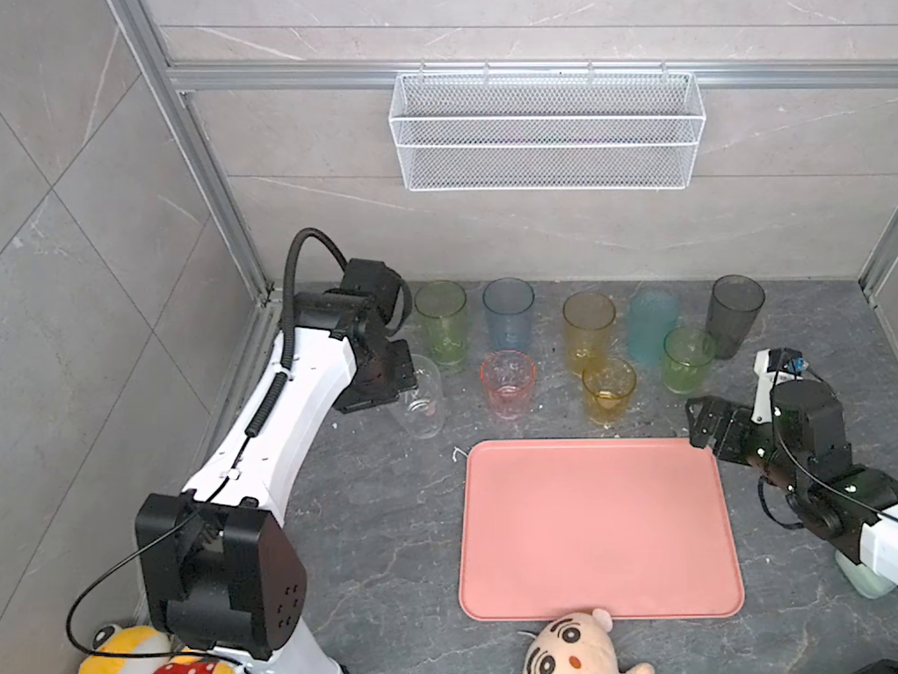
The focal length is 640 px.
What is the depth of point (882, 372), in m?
1.11
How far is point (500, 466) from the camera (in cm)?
97.5
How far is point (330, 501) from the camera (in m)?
0.95
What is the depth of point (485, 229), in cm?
118.1
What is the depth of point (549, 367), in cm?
111.0
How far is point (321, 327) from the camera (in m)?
0.58
